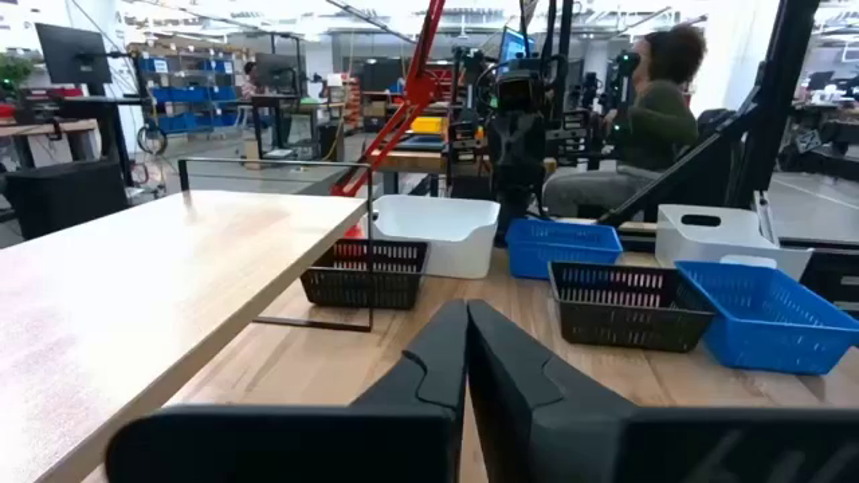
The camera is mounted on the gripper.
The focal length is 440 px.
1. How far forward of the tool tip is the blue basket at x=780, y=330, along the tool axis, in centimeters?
24.5 cm.
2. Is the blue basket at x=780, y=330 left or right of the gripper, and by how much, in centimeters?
30.4 cm right.
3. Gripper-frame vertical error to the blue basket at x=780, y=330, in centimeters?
15.0 cm down.
